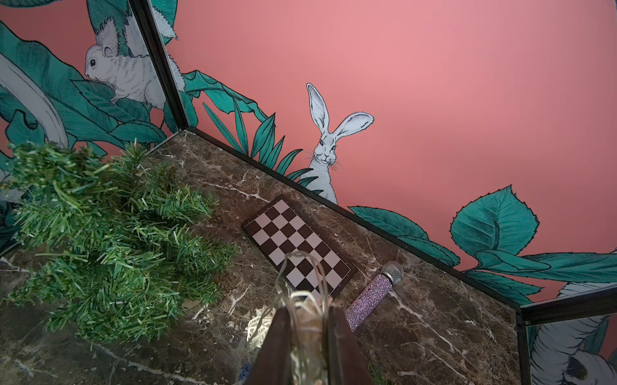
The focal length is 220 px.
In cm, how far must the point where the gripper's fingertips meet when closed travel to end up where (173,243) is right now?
23.7

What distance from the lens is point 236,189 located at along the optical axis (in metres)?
0.65

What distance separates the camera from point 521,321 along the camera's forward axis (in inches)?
22.27

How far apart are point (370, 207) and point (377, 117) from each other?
26.1 centimetres

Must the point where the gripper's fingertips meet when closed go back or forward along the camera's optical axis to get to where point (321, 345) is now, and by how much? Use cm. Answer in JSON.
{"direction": "back", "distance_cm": 2.1}

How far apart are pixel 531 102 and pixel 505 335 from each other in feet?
1.67

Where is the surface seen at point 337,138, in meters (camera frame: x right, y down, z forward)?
(0.081, -0.138, 0.540)

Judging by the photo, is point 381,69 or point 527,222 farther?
point 527,222

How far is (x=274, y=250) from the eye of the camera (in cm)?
52.8

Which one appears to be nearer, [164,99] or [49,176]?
[49,176]

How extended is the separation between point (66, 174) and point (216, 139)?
2.096ft

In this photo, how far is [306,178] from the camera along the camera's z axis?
688mm

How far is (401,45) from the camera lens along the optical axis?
36.5 centimetres

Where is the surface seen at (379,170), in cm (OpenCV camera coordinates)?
(18.5, -6.3, 54.4)

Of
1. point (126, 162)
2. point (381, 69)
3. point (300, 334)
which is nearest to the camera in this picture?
point (300, 334)

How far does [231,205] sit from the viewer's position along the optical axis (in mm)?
612

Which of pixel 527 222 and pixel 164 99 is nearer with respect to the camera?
pixel 527 222

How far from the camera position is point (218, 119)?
27.50 inches

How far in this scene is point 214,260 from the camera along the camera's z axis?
1.072 ft

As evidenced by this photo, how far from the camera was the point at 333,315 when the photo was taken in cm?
8.5

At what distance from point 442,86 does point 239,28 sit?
429 mm

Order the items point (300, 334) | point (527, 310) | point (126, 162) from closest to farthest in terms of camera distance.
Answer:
1. point (300, 334)
2. point (126, 162)
3. point (527, 310)

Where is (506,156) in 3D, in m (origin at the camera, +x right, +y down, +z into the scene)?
(0.369, -0.072, 0.396)

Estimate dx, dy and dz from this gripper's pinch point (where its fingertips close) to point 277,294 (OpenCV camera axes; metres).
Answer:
(-0.063, 0.152, 0.389)

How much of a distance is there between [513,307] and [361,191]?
0.50 m

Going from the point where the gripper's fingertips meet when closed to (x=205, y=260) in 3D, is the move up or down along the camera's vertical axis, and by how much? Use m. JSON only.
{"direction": "down", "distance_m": 0.034}
